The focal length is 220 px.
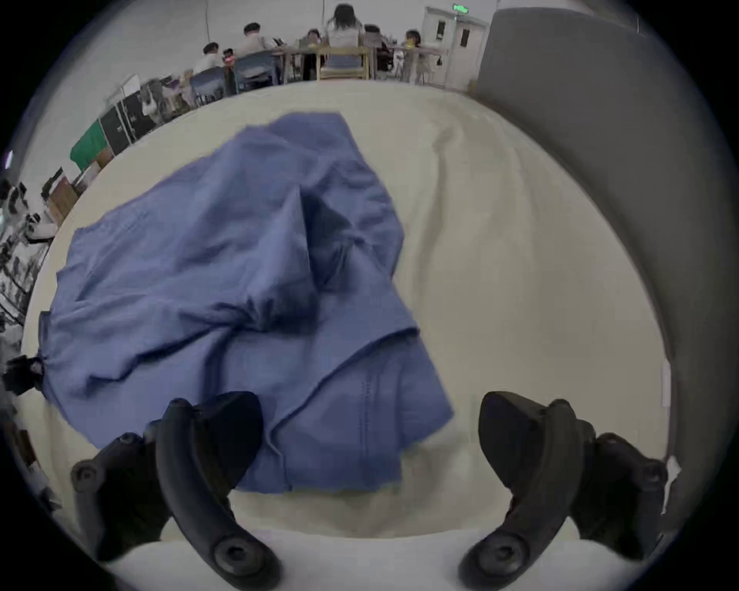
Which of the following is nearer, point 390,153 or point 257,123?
point 390,153

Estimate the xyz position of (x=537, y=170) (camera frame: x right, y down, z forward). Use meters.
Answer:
(0.284, -0.213, 0.258)

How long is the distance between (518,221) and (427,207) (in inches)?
3.93

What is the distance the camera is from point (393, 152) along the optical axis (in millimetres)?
215

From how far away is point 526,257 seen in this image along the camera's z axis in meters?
0.154

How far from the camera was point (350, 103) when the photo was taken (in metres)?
0.324

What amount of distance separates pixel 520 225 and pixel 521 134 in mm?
489

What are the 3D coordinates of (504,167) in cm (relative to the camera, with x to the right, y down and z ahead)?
(18.9, -18.1, 23.5)

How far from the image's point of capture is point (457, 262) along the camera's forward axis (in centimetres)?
14.5

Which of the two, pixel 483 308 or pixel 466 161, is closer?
pixel 483 308

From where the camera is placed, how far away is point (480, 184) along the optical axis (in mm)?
199

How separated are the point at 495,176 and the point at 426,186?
0.115 metres

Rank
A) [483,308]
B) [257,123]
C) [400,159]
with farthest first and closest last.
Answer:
[257,123] > [400,159] > [483,308]

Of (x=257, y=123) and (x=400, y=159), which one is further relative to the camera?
(x=257, y=123)

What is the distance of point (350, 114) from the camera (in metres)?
0.281

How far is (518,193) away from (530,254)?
0.104 m

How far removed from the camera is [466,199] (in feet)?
0.597

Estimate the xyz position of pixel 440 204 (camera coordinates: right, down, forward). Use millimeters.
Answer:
(62, -80, 174)

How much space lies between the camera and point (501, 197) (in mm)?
192

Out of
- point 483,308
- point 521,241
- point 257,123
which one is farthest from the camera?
point 257,123

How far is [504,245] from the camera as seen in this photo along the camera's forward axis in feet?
0.517

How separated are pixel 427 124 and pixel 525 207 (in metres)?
0.218

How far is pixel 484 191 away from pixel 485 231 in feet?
0.221
